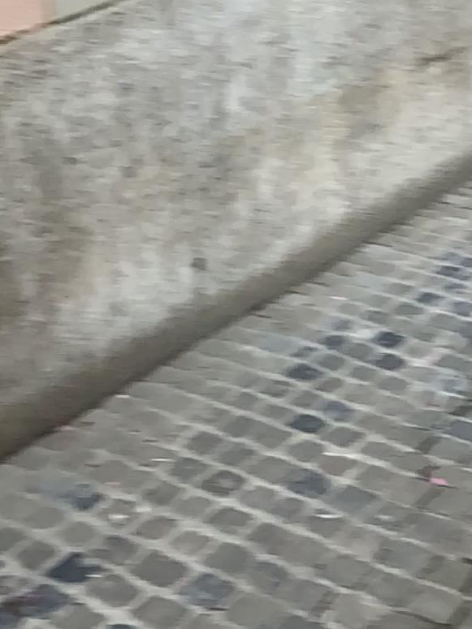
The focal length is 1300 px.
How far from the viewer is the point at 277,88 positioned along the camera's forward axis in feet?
11.8

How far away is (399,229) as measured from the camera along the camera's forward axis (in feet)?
14.2

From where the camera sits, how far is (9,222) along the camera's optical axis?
9.53 ft

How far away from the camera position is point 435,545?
110 inches

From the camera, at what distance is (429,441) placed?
3.18 m

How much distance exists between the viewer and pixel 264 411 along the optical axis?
3330 millimetres

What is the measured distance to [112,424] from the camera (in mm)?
3268

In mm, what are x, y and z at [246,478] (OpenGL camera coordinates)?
(26, -376, -3042)

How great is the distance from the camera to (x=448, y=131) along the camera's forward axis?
4445 millimetres

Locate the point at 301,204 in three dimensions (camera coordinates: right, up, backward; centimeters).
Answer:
(19, 32, -383)

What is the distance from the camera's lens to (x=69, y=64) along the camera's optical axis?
9.73ft

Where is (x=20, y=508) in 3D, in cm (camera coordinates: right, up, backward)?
(-47, -42, -293)
